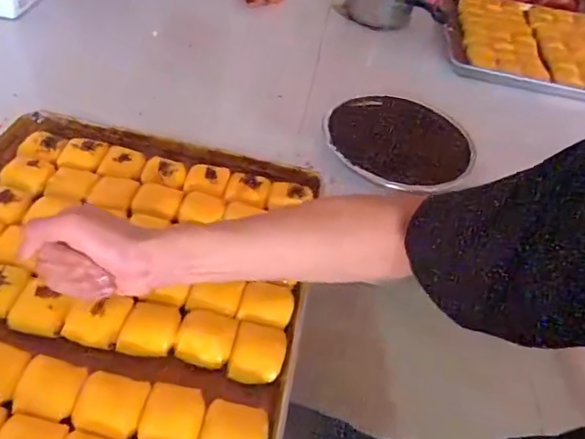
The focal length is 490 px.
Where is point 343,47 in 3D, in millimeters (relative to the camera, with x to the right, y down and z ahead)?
(105, -358, 984)

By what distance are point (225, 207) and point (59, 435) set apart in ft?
0.89

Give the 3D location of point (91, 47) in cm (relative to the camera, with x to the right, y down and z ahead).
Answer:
(-39.5, -33.9, 92.3)

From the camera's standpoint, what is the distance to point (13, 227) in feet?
1.65

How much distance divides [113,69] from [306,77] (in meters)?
0.40

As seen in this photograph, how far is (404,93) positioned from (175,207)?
0.60 m

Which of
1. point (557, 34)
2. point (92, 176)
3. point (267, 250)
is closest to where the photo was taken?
point (267, 250)

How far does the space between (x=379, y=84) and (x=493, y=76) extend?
0.699 ft

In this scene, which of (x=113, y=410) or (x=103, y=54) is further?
(x=103, y=54)

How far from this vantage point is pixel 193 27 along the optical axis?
1.01m

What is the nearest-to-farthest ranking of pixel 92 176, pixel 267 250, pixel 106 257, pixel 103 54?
pixel 106 257, pixel 267 250, pixel 92 176, pixel 103 54

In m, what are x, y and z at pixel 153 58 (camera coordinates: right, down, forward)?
(-0.294, -0.341, 0.992)

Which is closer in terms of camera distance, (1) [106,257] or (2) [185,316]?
(1) [106,257]

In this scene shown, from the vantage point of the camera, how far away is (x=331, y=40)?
101.7cm

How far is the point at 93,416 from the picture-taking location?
15.65 inches

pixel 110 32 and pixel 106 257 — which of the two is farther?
pixel 110 32

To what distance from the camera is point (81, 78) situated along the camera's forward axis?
0.92 meters

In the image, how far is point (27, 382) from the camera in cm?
40.5

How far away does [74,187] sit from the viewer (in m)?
0.55

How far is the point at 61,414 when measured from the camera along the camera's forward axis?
0.40 metres

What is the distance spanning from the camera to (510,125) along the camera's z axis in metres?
0.97

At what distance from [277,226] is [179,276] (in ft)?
0.31

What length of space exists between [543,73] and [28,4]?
0.96m
